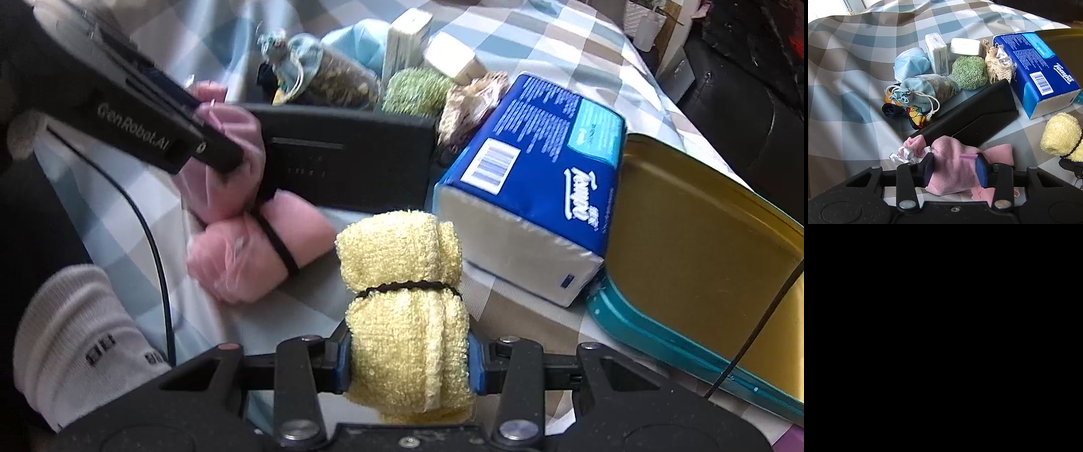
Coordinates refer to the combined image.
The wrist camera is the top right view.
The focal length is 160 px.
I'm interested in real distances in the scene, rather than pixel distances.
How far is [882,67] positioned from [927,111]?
7.57 inches

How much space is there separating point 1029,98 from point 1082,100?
0.389 feet

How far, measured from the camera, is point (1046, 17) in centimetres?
89.3

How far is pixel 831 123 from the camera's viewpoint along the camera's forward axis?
21.0 centimetres

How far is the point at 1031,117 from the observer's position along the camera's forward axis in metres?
0.216

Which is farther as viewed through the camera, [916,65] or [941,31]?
[941,31]

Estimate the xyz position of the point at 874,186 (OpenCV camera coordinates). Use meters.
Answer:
(-0.038, 0.038, 0.072)

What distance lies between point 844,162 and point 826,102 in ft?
0.329

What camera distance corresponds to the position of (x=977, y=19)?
39.4 centimetres

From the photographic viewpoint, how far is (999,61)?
22.3 centimetres

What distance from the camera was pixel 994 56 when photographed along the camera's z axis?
240 mm

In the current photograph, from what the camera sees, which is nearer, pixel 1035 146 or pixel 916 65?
pixel 1035 146

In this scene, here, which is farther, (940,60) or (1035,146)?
(940,60)

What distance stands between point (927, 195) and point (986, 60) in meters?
0.225

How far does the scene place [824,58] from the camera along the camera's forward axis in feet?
0.833

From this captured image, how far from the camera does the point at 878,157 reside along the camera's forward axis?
0.232 m

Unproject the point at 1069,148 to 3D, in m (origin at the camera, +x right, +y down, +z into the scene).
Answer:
(0.132, 0.038, 0.132)
